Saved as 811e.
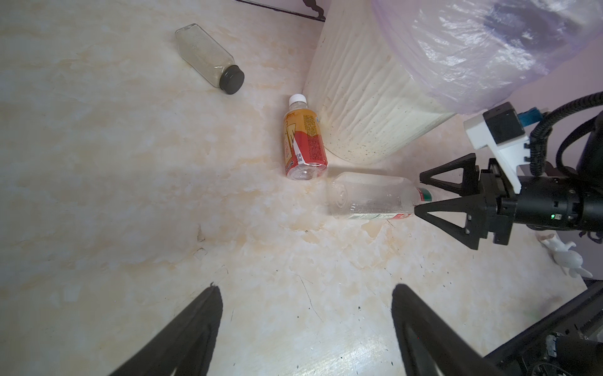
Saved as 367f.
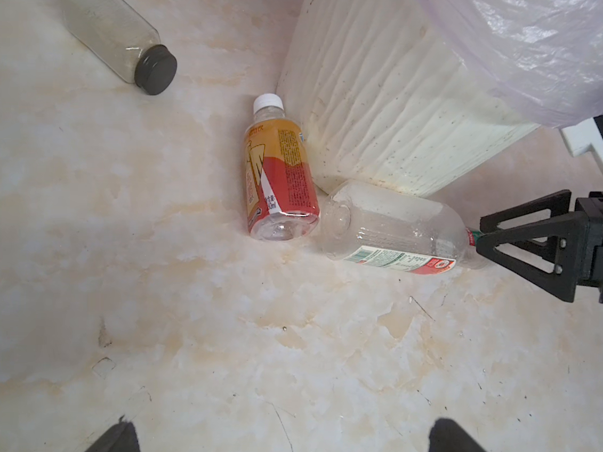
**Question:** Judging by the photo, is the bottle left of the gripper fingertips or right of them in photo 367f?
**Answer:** left

